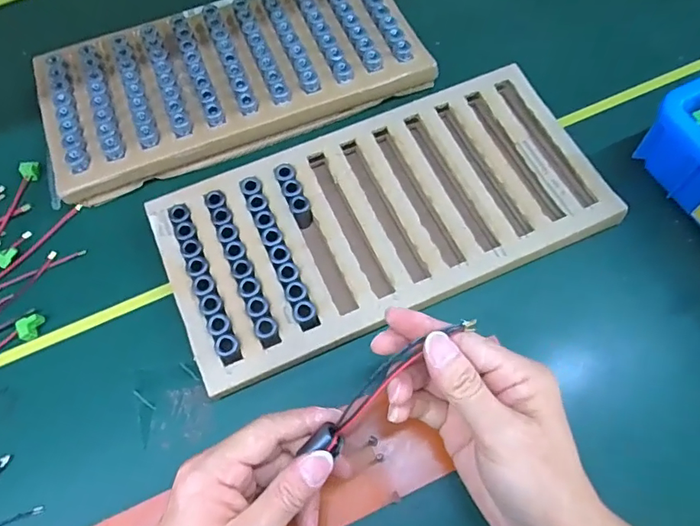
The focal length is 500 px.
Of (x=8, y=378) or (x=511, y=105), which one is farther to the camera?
(x=511, y=105)

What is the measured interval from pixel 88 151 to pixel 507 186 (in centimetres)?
37.0

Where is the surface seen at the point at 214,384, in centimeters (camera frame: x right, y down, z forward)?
(-9.9, 8.9, 36.3)

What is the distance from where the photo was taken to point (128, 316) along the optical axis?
16.04 inches

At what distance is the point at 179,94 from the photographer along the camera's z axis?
46.8cm

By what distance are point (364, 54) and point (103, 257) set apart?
0.302 metres

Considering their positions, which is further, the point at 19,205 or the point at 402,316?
the point at 19,205

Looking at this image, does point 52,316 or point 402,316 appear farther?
point 52,316

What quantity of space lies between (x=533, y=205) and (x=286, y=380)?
0.249 metres

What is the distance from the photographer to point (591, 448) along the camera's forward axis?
0.524 metres

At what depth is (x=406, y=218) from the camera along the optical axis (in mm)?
413

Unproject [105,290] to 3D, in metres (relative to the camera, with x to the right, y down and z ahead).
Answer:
(-0.211, 0.024, 0.426)

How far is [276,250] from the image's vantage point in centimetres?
39.6

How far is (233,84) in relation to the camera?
1.520 ft

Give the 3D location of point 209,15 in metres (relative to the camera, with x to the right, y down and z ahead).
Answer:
(-0.142, -0.250, 0.501)

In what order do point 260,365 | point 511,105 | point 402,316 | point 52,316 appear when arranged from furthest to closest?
point 511,105 > point 52,316 > point 260,365 > point 402,316

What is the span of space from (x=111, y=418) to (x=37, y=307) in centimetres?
11.8

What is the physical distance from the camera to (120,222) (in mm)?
446

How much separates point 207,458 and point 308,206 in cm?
21.1

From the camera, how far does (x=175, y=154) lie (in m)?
0.443

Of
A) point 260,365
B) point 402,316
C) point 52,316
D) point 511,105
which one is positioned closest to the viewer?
point 402,316

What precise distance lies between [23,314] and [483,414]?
373 millimetres

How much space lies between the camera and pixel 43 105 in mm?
465
